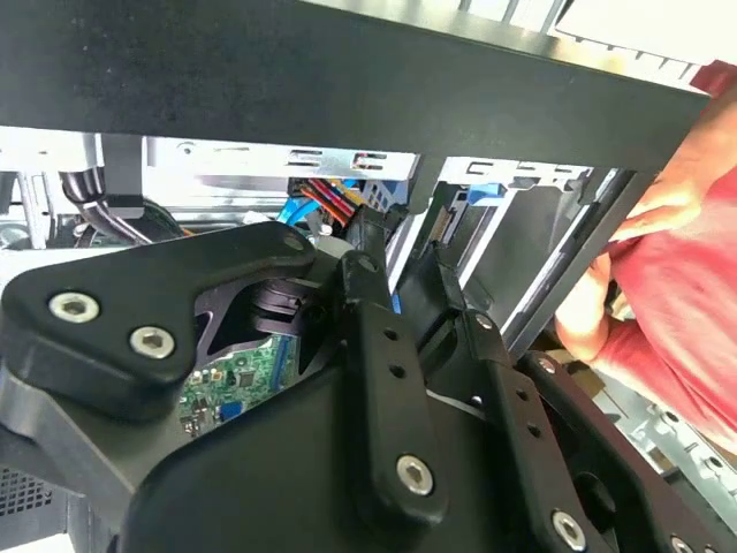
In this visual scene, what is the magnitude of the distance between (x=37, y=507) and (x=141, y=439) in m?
0.26

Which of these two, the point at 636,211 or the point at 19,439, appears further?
the point at 636,211

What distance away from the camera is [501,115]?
150 mm

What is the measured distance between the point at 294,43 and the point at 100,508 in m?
0.10

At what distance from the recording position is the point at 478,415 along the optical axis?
0.310 ft

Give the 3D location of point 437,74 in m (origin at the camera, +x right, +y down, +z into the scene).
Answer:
(0.020, -0.057, 0.130)

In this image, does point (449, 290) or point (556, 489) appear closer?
point (556, 489)

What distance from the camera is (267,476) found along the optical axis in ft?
0.21

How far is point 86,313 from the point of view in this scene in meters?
0.07

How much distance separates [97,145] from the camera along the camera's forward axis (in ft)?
0.37

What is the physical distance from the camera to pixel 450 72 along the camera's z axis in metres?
0.13

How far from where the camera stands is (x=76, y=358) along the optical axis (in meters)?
0.06

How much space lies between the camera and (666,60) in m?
0.42

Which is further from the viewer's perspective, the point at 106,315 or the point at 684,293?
the point at 684,293

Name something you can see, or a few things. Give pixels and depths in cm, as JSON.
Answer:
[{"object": "red sleeve", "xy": [679, 300], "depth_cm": 64.4}]

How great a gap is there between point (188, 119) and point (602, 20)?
368 mm

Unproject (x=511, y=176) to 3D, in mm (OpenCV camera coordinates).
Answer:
(57, -38, 179)

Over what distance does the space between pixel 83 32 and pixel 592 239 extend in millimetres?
220
